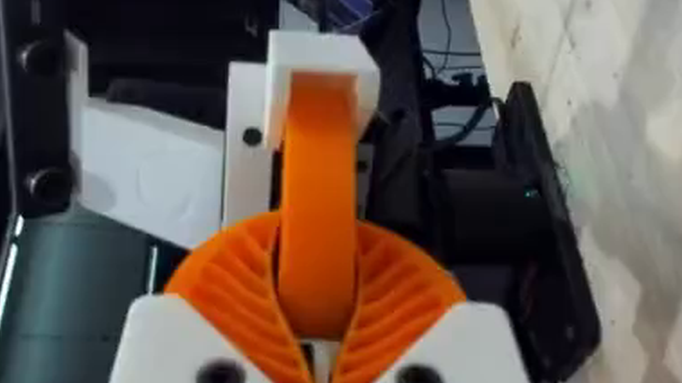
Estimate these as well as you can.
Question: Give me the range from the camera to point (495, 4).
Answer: approx. 549 millimetres

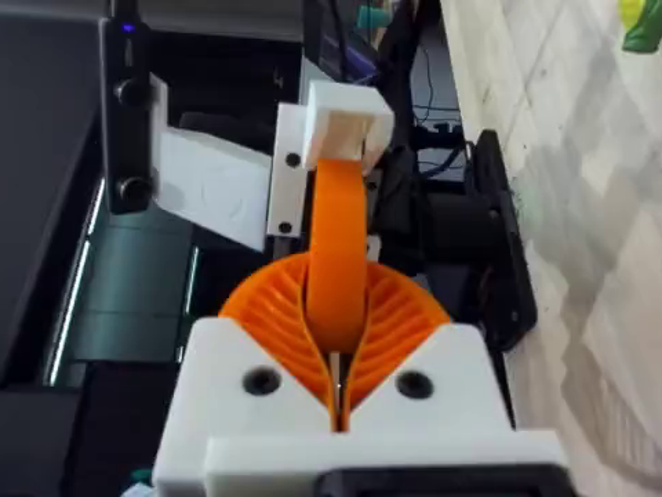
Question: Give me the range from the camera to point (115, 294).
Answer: approx. 3733 millimetres

